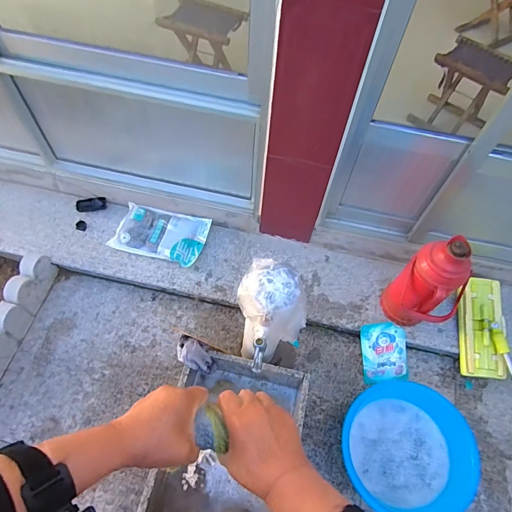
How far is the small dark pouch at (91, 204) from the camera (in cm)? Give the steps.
Edges: (75, 207), (107, 202)
True span ≈ 12.3 cm
Span in the image = √((107 - 75)² + (207 - 202)²) = 32 px
Focal length ≈ 360 px
Depth = focal length · true span / span in the image = 360 · 12.3 / 32 = 138.4 cm
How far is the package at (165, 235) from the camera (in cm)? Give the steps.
Edges: (120, 223), (204, 245)
True span ≈ 32.1 cm
Span in the image = √((204 - 120)² + (245 - 223)²) = 87 px
Depth = focal length · true span / span in the image = 360 · 32.1 / 87 = 132.8 cm
